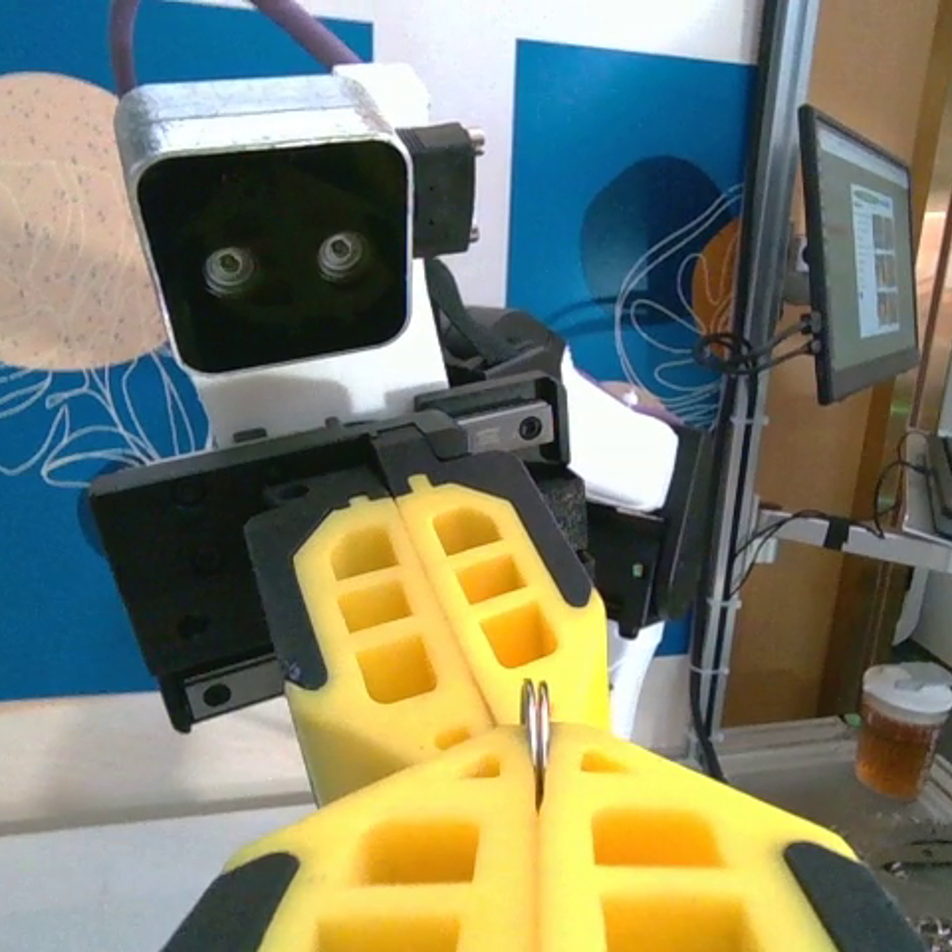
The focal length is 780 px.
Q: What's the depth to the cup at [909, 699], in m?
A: 0.822 meters.
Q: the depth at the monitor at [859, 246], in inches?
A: 27.1 inches.
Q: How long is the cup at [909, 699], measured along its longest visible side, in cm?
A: 14.9 centimeters.
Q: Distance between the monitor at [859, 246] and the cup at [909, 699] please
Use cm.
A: 47.3 centimeters.
